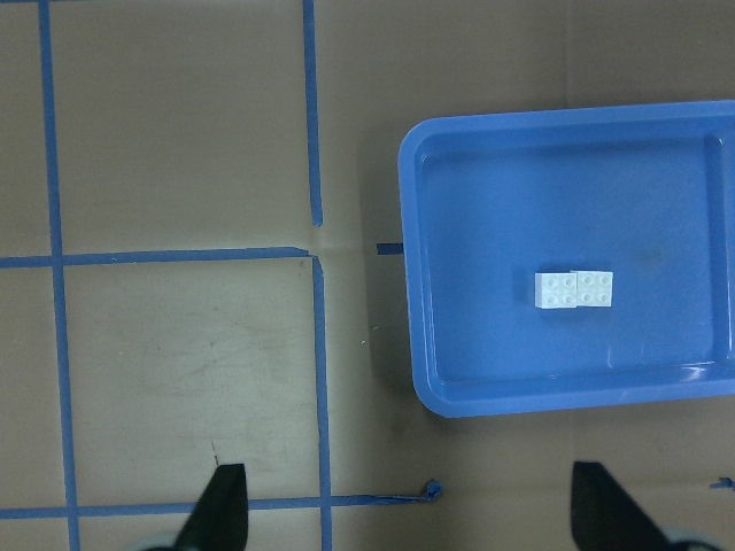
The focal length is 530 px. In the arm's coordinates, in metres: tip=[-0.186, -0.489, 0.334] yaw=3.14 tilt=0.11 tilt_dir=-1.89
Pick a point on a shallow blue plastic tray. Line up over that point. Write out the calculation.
Shallow blue plastic tray: at (624, 189)
Where the gripper would land: (374, 336)
Gap right in the image ≈ 0.240 m
Gap up in the image ≈ 0.133 m
Image right, in the arm's axes = (cos(yaw), sin(yaw)) = (cos(3.14), sin(3.14)) = (-1.000, 0.002)
Image up, in the arm's axes = (-sin(yaw), cos(yaw)) = (-0.002, -1.000)
Move = gap right × image right + gap up × image up = 0.240 × (-1.000, 0.002) + 0.133 × (-0.002, -1.000) = (-0.240, -0.133) m
Goal = tip + move = (-0.186, -0.489) + (-0.240, -0.133) = (-0.426, -0.622) m
Length of the move = √((-0.240)² + (-0.133)²) = 0.274 m
Lined up already (within 0.02 m)? 0.274 ≥ 0.02, so no
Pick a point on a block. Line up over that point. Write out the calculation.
Block: at (555, 289)
Where the gripper would land: (374, 336)
Gap right in the image ≈ 0.166 m
Gap up in the image ≈ 0.041 m
Image right, in the arm's axes = (cos(yaw), sin(yaw)) = (cos(3.14), sin(3.14)) = (-1.000, 0.002)
Image up, in the arm's axes = (-sin(yaw), cos(yaw)) = (-0.002, -1.000)
Move = gap right × image right + gap up × image up = 0.166 × (-1.000, 0.002) + 0.041 × (-0.002, -1.000) = (-0.166, -0.041) m
Goal = tip + move = (-0.186, -0.489) + (-0.166, -0.041) = (-0.352, -0.530) m
Length of the move = √((-0.166)² + (-0.041)²) = 0.171 m
Lined up already (within 0.02 m)? 0.171 ≥ 0.02, so no
